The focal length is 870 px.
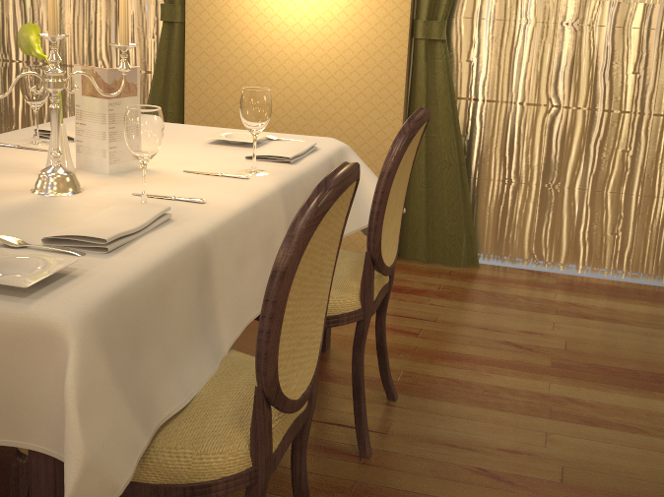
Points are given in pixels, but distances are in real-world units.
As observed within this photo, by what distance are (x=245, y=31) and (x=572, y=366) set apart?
2.13 meters

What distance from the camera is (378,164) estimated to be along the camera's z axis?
407 centimetres

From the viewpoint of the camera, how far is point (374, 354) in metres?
3.11

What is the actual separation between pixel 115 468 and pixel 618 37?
3.19 meters

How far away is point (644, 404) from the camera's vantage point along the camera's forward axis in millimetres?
2841

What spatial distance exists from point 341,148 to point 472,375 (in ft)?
2.93

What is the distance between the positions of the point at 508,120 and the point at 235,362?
257 centimetres

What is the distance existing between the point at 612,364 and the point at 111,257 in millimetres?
2104

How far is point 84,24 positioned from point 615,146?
8.90 ft

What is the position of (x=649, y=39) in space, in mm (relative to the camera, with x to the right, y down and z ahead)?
(1395, -917, 3781)

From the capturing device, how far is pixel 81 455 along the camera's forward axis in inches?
50.3

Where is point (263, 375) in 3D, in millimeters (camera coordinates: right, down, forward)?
(-115, 213, 1484)

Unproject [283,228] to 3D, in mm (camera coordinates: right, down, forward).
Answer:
(-126, -52, 2267)

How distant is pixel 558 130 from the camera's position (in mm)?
3979

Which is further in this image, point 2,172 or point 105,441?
point 2,172

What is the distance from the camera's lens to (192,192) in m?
2.12

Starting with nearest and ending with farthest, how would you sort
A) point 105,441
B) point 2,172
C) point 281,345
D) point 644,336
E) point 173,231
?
point 105,441 < point 281,345 < point 173,231 < point 2,172 < point 644,336

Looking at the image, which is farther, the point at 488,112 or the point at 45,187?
the point at 488,112

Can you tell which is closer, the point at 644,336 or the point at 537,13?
the point at 644,336

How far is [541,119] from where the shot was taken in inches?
157

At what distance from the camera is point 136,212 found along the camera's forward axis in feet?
6.00

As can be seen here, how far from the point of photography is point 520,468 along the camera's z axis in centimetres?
243

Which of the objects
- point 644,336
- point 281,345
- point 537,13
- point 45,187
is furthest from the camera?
point 537,13
